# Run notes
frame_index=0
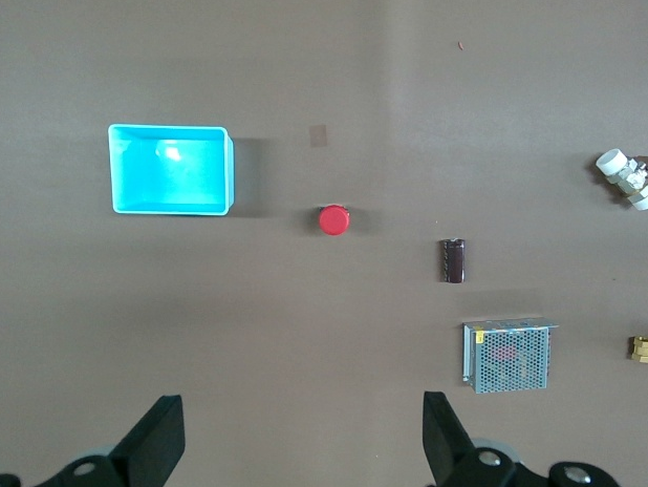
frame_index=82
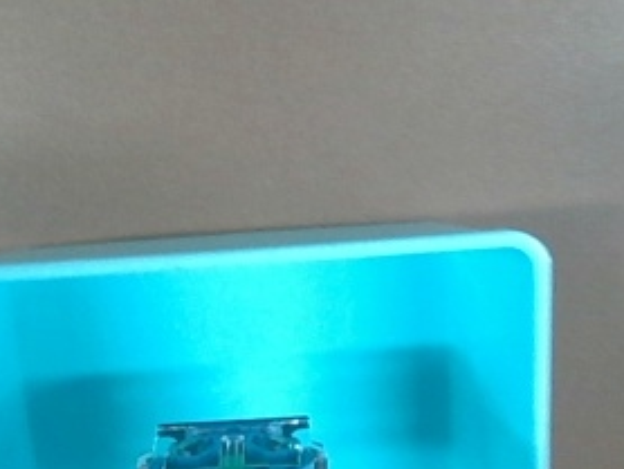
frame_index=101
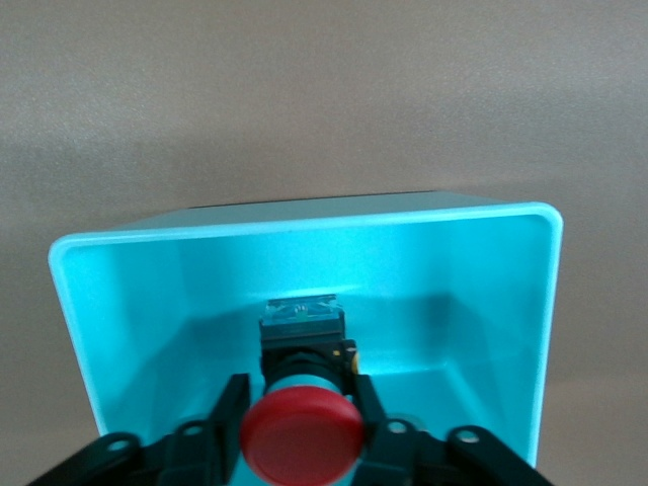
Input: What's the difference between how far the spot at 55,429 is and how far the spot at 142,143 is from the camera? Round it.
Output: 2 in
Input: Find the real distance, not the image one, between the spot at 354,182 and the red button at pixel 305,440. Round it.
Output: 4 in
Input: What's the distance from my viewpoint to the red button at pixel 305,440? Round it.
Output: 5 in
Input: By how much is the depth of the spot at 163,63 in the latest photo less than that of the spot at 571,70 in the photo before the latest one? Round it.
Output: 3 in
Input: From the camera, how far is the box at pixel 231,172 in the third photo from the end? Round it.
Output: 22 in
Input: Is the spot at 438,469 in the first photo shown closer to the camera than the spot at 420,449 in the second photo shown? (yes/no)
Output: yes
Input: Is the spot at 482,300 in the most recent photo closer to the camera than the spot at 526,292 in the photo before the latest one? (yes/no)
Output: yes
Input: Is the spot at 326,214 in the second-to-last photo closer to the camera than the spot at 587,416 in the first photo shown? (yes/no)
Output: yes
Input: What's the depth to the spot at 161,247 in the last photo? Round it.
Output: 7 in
